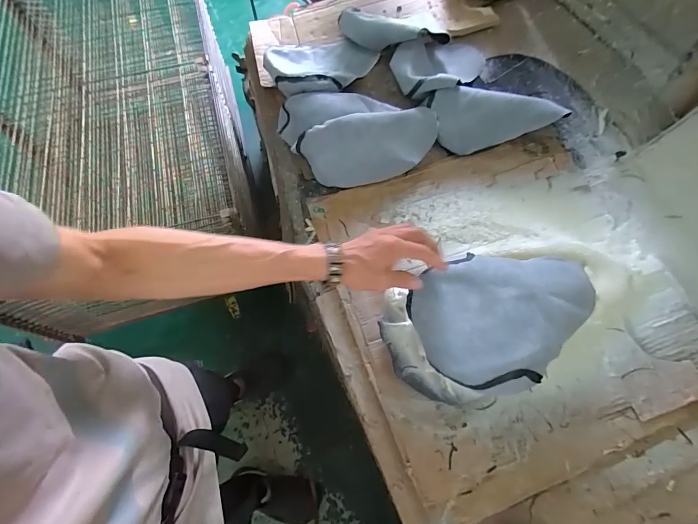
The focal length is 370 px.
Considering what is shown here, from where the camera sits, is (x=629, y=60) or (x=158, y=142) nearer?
(x=629, y=60)

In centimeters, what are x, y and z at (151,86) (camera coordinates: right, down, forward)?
(-70.8, -62.6, 126.3)

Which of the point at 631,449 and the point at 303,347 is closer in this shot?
the point at 631,449

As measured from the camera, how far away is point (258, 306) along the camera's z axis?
146.5cm

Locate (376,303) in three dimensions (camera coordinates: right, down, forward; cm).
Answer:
(4.7, 7.4, 69.4)

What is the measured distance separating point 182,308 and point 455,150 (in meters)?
1.123

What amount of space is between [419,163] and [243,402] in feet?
3.357

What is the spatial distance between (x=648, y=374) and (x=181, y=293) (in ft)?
2.383

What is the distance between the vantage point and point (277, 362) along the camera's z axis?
4.590ft

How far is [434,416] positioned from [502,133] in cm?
56.7

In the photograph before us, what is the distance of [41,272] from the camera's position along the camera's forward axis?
0.922 feet

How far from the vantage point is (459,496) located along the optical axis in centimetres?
56.7

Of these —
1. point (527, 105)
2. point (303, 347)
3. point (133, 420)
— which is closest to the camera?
point (133, 420)

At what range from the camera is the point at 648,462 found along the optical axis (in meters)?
0.616

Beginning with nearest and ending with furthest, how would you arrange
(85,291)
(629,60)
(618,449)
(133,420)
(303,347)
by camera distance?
(85,291) < (133,420) < (618,449) < (629,60) < (303,347)

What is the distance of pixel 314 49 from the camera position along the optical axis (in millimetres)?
915

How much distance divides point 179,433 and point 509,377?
42.0cm

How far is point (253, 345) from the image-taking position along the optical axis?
141.3 cm

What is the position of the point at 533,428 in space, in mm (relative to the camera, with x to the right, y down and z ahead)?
(285, 257, 611)

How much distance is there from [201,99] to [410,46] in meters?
0.731

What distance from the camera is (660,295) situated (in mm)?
696

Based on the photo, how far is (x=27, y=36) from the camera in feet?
4.346
